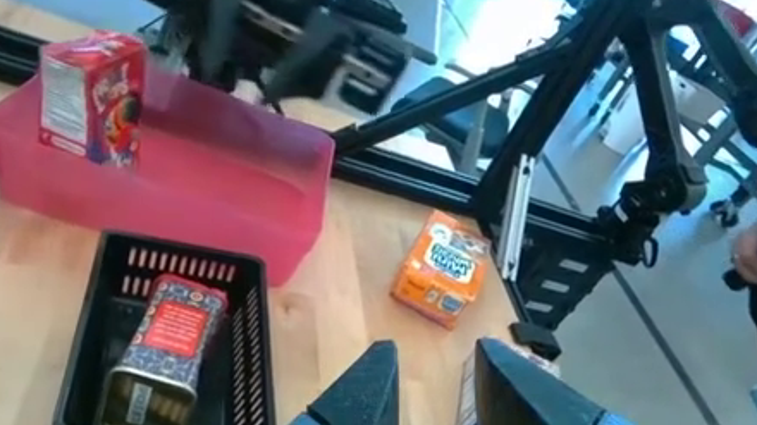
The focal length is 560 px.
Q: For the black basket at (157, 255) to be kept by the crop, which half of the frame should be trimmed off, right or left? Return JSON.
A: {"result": "right"}
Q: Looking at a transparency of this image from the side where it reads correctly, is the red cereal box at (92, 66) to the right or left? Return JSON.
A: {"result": "left"}
